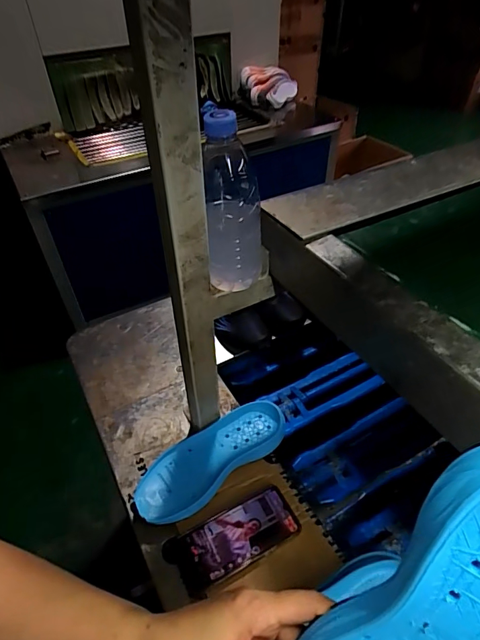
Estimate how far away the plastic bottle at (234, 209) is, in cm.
46.0
